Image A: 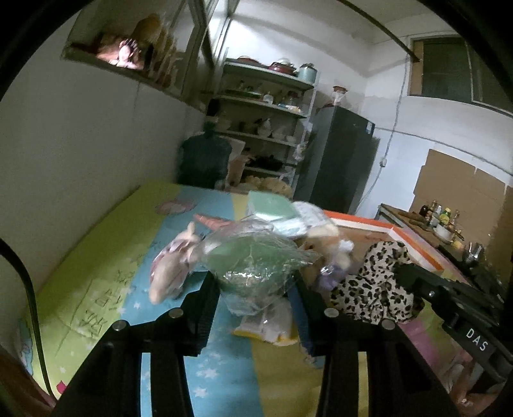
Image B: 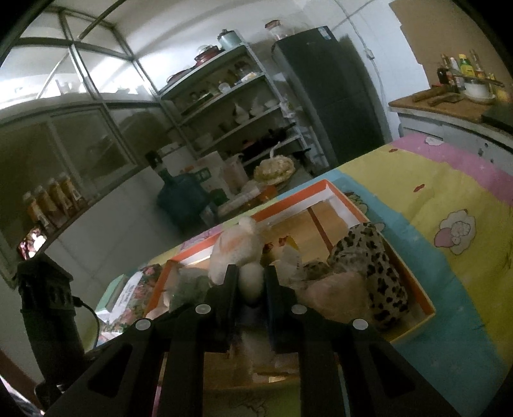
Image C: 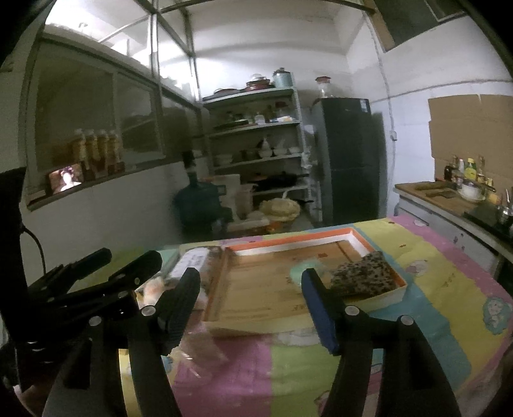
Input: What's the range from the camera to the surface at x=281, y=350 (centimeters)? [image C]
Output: 20.5cm
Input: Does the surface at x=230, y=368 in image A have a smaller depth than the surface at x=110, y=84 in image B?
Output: yes
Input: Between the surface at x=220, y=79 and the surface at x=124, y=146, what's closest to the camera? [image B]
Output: the surface at x=124, y=146
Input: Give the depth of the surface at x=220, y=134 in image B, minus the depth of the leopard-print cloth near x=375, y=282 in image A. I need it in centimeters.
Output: 178.3cm
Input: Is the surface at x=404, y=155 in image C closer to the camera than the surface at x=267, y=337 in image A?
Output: no
